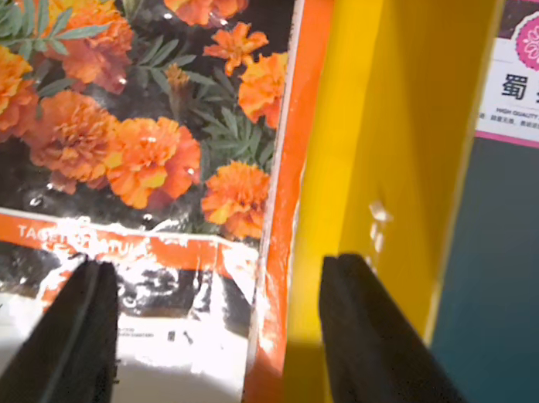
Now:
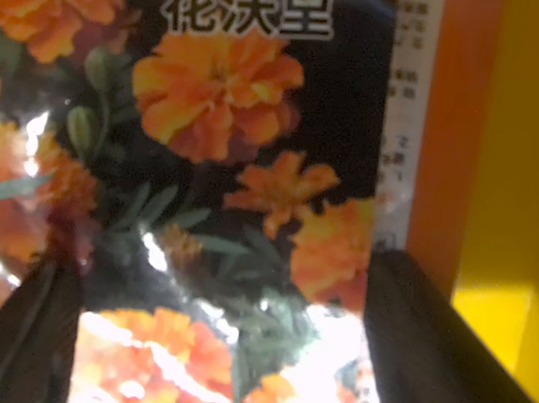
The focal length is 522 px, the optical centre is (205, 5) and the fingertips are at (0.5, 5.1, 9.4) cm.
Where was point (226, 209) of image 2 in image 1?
[204, 56]
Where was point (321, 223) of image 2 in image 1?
[257, 67]
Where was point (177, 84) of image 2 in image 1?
out of view
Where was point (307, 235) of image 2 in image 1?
[249, 75]
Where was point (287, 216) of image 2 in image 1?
[238, 62]
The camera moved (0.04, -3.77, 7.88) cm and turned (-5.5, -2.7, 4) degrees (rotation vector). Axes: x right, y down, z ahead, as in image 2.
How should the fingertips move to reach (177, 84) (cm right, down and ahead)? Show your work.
Match in image 1: out of view, so can't triangulate
Depth by eye ≈ 8.2 cm
Right of the camera = (x − centre x) × depth ÷ focal length = (177 − 205) × 8.2 ÷ 522 = -0.4 cm
Down from the camera = (y − centre y) × depth ÷ focal length = (84 − 5) × 8.2 ÷ 522 = 1.2 cm
From the fingertips = (right, down, depth) − fingertips = (-0.4, 1.2, 8.2) − (0.5, 5.1, 9.4) = (-0.9, -3.9, -1.2) cm
Is that point where the fingertips would close? no
